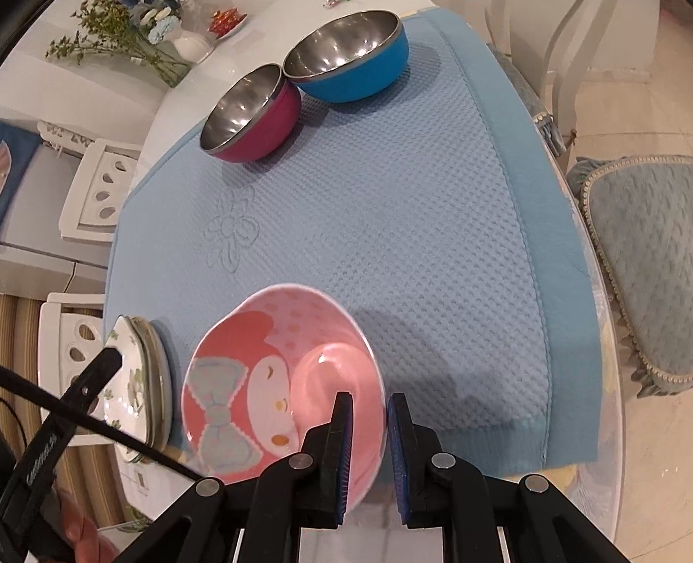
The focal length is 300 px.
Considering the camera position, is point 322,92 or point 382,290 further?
point 322,92

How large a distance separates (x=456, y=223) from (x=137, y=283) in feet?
1.578

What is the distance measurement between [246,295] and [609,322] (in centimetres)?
28.7

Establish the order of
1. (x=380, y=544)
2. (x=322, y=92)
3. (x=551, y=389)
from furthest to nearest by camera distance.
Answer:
(x=322, y=92), (x=380, y=544), (x=551, y=389)

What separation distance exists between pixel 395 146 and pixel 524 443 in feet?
0.767

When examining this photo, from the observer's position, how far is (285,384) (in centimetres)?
19.5

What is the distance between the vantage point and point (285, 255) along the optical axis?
25.6 cm

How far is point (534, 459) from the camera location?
12.9cm

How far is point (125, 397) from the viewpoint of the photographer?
1.099 ft

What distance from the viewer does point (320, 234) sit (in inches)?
9.52

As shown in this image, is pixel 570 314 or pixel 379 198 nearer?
pixel 570 314

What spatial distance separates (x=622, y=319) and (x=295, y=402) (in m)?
0.540

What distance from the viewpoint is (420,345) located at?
0.183 metres

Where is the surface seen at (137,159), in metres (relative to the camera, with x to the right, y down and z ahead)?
(-0.660, -0.413, 0.734)

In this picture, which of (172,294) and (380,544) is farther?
(172,294)

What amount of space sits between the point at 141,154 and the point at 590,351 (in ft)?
3.218

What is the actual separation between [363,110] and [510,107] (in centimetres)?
13.4

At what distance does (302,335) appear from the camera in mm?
185

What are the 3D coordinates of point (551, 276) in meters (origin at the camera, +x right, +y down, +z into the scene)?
(0.121, -0.007, 0.150)

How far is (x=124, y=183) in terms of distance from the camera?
2.258ft

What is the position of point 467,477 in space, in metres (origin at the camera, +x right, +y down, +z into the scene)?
(0.030, 0.048, 0.059)

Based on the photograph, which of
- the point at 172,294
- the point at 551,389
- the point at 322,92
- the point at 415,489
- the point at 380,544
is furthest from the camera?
the point at 172,294

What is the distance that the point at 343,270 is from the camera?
22.3 centimetres
